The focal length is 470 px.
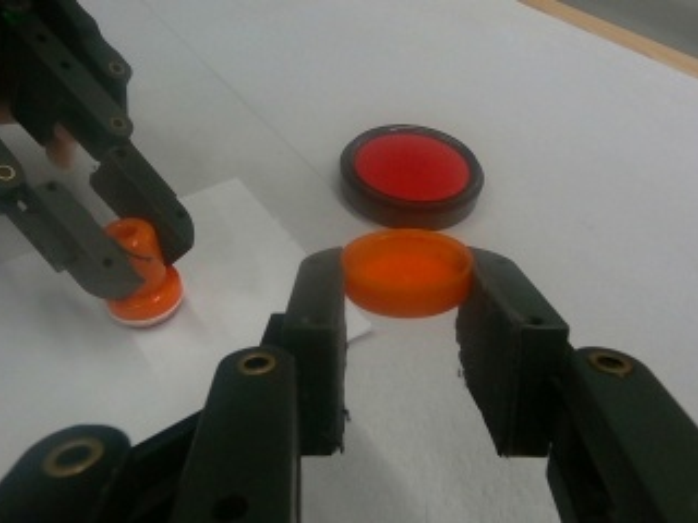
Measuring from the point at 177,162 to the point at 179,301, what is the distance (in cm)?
9.8

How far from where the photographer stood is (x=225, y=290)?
185 millimetres

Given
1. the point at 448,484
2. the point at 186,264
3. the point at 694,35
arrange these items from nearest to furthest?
the point at 448,484, the point at 186,264, the point at 694,35

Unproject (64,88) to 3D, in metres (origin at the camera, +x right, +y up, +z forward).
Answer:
(-0.092, 0.056, 0.155)

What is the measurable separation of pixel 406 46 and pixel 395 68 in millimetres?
38

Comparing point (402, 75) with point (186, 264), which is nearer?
point (186, 264)

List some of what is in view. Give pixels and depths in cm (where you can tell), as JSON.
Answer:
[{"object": "white tabletop", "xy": [664, 197], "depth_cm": 24.0}, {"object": "flat orange cap", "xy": [406, 271]}]

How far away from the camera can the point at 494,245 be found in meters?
0.210

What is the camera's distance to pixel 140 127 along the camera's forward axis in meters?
0.258

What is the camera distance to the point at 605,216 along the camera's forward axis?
0.227 m

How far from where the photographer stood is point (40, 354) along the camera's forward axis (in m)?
0.163

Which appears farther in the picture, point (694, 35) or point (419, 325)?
point (694, 35)

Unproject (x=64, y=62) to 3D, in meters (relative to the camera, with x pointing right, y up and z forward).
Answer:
(-0.092, 0.065, 0.155)

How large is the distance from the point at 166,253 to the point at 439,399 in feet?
0.348

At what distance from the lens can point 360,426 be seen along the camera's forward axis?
0.495 ft

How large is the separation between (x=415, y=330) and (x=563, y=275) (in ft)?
0.240

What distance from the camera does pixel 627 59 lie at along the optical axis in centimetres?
35.1

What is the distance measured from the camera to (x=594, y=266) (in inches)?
8.02
